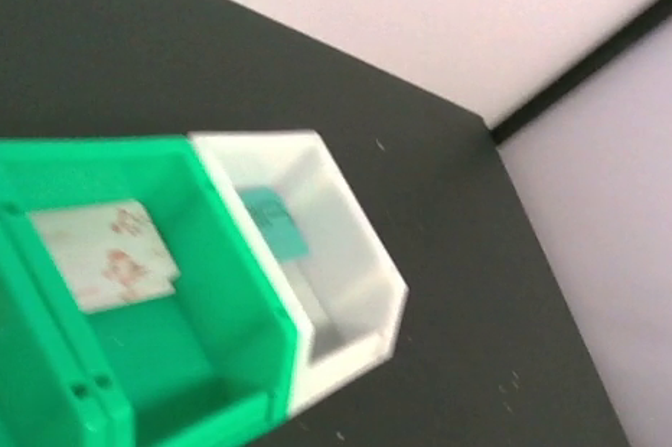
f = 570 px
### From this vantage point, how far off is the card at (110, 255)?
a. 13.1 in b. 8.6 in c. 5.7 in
a. 13.1 in

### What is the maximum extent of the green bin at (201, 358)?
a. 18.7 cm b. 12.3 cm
a. 18.7 cm

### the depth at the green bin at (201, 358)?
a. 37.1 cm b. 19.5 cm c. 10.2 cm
a. 37.1 cm

